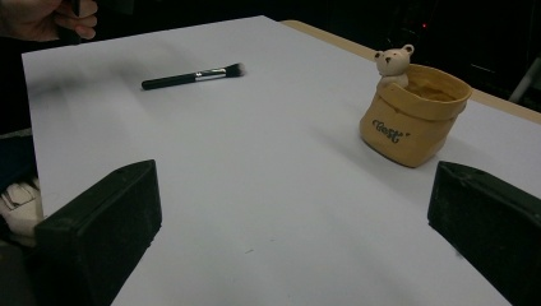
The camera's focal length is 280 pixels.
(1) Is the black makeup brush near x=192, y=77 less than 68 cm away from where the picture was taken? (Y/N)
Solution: Y.
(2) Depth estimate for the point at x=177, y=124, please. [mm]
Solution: Roughly 329 mm from the viewpoint.
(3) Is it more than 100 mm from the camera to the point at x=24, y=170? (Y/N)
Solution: Y.
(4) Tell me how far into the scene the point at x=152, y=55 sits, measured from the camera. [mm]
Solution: The point at x=152, y=55 sits about 485 mm away.
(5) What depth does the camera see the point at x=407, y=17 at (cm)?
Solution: The depth is 162.1 cm.
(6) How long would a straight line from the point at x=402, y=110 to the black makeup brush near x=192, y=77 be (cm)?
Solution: Somewhere around 29.3 cm.
